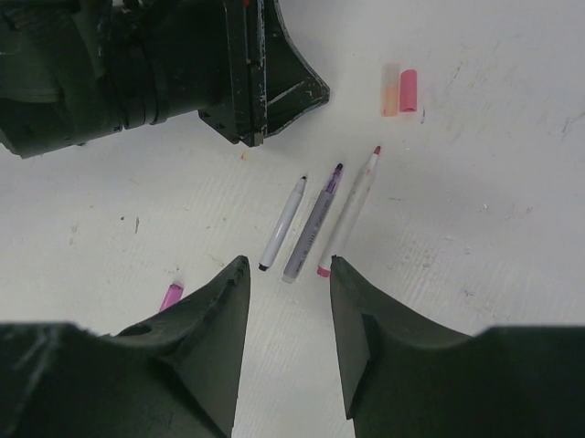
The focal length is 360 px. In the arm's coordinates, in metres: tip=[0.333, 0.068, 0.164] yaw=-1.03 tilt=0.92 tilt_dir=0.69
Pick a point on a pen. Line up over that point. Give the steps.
Pen: pixel (313, 224)
Going straight down, the gripper lands at: (326, 246)
Error right in the image ≈ -0.009 m
Error up in the image ≈ 0.018 m
Image right, in the arm's axes = (cos(yaw), sin(yaw)) = (cos(-1.03), sin(-1.03)) = (0.515, -0.857)
Image up, in the arm's axes = (-sin(yaw), cos(yaw)) = (0.857, 0.515)
Move = error right × image right + error up × image up = -0.009 × (0.515, -0.857) + 0.018 × (0.857, 0.515) = (0.011, 0.017) m
Goal = tip + move = (0.333, 0.068) + (0.011, 0.017) = (0.344, 0.085) m
Distance to move = √(0.011² + 0.017²) = 0.02025 m
Lined up before moving (within 0.02 m)? 0.02025 ≥ 0.02, so no
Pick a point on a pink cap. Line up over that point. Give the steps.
Pink cap: pixel (409, 88)
Going straight down, the gripper lands at: (326, 246)
Error right in the image ≈ 0.065 m
Error up in the image ≈ 0.121 m
Image right, in the arm's axes = (cos(yaw), sin(yaw)) = (cos(-1.03), sin(-1.03)) = (0.515, -0.857)
Image up, in the arm's axes = (-sin(yaw), cos(yaw)) = (0.857, 0.515)
Move = error right × image right + error up × image up = 0.065 × (0.515, -0.857) + 0.121 × (0.857, 0.515) = (0.137, 0.007) m
Goal = tip + move = (0.333, 0.068) + (0.137, 0.007) = (0.470, 0.075) m
Distance to move = √(0.137² + 0.007²) = 0.137 m
Lined up before moving (within 0.02 m)? 0.137 ≥ 0.02, so no
